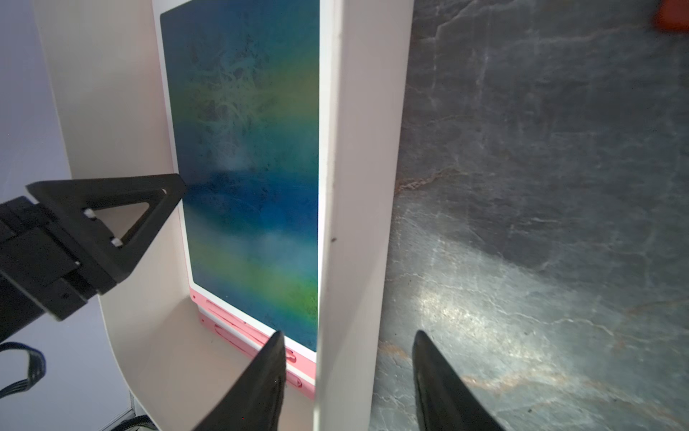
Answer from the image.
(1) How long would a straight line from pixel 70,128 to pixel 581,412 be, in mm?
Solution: About 336 millimeters.
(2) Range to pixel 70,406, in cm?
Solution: About 44 centimeters.
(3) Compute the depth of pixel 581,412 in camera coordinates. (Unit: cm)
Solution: About 11 centimeters.
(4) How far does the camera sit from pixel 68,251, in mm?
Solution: About 135 millimeters.
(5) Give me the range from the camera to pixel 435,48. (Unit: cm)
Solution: About 11 centimeters.
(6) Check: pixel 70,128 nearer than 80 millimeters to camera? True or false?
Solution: False.
